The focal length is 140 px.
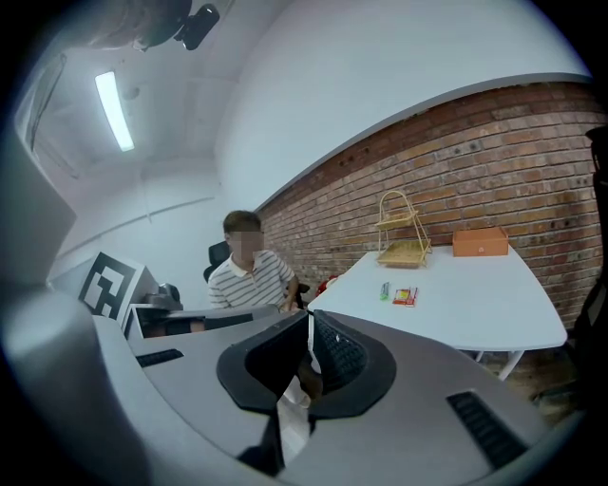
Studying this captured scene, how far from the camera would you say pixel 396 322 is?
1.088ft

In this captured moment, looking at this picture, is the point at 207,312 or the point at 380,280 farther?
the point at 380,280

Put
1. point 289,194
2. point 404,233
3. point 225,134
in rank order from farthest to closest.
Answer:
point 225,134
point 289,194
point 404,233

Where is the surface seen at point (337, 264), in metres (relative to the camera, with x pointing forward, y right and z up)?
(1.209, 0.238, -0.185)

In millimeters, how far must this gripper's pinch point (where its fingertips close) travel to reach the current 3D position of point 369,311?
406

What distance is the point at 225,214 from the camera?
8.443 feet

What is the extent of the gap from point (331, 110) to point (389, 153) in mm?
410

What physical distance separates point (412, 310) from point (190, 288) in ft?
9.699

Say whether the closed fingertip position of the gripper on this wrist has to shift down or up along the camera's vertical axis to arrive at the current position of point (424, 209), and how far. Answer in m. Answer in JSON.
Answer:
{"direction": "up", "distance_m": 0.228}

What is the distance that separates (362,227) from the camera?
93.4cm

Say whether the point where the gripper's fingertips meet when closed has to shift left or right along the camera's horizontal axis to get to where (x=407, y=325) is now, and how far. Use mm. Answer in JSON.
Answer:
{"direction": "right", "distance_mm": 263}

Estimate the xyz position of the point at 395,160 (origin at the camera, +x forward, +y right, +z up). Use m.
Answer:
(0.645, 0.460, 0.441)

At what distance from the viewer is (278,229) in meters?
1.717

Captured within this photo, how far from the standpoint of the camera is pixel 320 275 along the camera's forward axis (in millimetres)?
1436

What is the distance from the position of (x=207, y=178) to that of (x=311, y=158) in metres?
2.707

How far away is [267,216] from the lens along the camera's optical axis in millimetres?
1827

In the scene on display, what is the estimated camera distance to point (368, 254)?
908mm

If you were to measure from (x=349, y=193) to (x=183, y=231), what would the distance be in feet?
9.081

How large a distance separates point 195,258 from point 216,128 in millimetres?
2332

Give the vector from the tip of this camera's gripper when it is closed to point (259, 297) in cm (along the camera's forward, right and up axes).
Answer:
(71.4, -29.9, -28.3)

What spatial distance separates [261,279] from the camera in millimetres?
844

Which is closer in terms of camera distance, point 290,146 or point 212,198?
point 290,146

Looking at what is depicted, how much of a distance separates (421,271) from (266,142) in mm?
1490

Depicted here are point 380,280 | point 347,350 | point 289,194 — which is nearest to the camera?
point 347,350

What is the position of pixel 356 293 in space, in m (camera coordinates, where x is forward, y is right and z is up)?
(0.545, 0.188, -0.206)

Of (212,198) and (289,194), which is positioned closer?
(289,194)

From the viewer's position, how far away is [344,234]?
1.060 m
